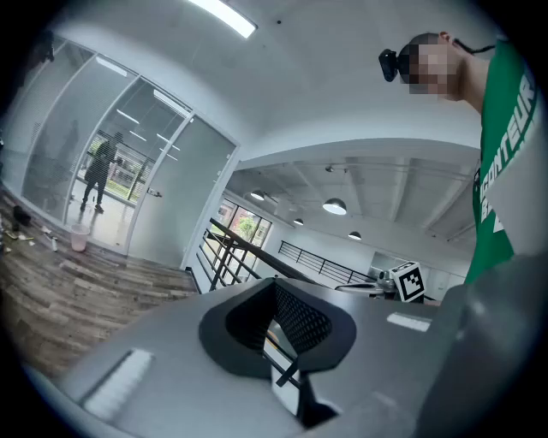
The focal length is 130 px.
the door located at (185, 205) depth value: 1.76 m
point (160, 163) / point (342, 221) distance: 7.22 m
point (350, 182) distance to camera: 3.62 m
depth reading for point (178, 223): 1.72 m
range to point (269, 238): 7.76 m
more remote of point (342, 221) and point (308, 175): Point (342, 221)
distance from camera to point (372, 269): 4.82 m
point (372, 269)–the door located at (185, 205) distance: 7.19 m
